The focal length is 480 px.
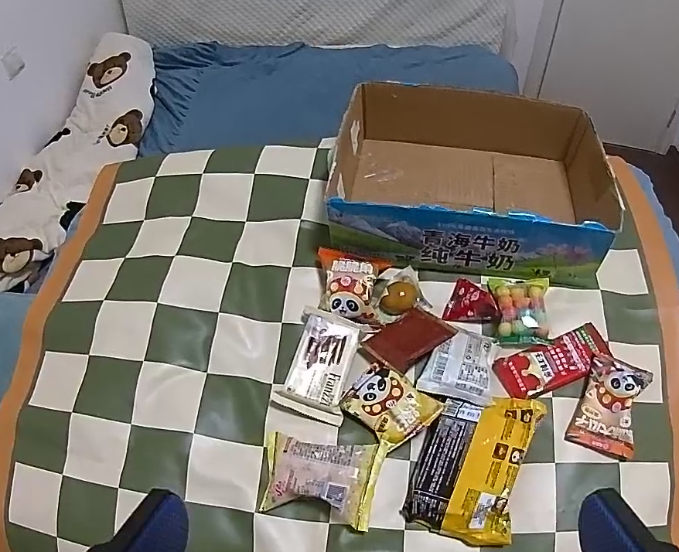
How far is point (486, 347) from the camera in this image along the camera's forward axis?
413 millimetres

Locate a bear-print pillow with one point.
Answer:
(78, 160)

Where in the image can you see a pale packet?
(322, 478)

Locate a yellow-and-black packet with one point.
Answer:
(476, 474)

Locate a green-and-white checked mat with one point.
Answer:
[132, 322]

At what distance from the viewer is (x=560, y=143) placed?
0.51 metres

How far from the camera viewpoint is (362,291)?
0.45 meters

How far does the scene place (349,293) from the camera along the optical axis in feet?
1.47

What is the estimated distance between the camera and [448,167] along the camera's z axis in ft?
1.74
